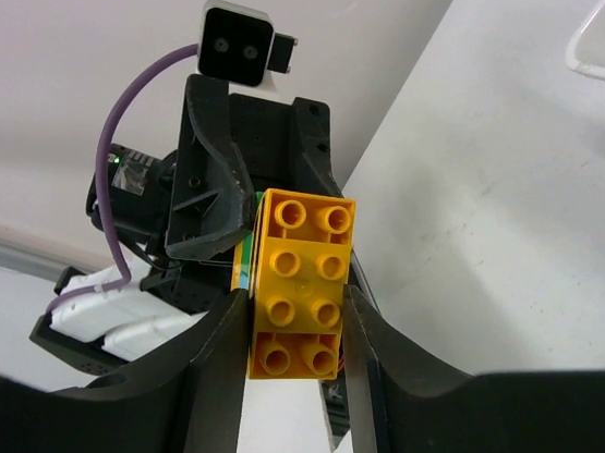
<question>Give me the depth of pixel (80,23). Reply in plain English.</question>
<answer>Close to 55.8 centimetres.</answer>
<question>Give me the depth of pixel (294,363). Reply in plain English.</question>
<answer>Close to 14.1 centimetres.</answer>
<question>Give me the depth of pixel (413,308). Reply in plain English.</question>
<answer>Close to 39.4 centimetres.</answer>
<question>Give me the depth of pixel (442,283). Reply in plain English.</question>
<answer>Close to 37.0 centimetres.</answer>
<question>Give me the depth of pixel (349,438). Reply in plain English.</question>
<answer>Close to 41.1 centimetres.</answer>
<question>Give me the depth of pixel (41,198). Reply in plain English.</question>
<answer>Close to 65.8 centimetres.</answer>
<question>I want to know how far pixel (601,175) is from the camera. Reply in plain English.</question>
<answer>Estimated at 26.7 centimetres.</answer>
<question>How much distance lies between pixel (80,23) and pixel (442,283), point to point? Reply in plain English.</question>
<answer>About 54.3 centimetres, straight-line.</answer>
